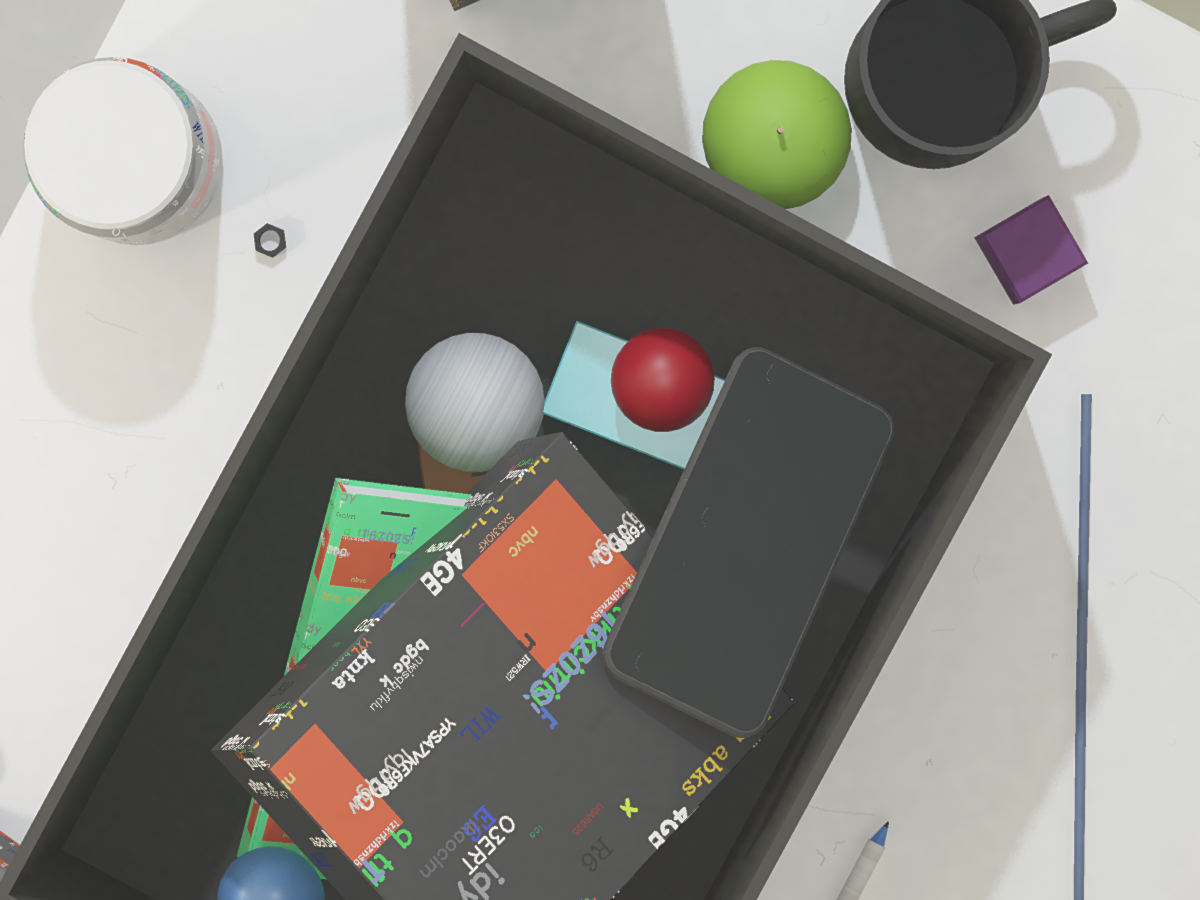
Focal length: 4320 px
Please report the distance between the lens and the block at (1031, 250). Roughly is fine. Say it as you would aloud.

six feet

Please report the distance between the lens and the phone at (748, 543). Roughly is fine. Say it as you would aloud.

six feet

Please report the distance between the lens and the nut at (259, 234). Roughly is fine. Say it as you would aloud.

six feet

Please report the distance between the lens and the ball at (662, 380). Roughly is fine. Say it as you would aloud.

six feet

Please report the distance between the lens and the point at (371, 775). Roughly is fine. Say it as you would aloud.

five feet

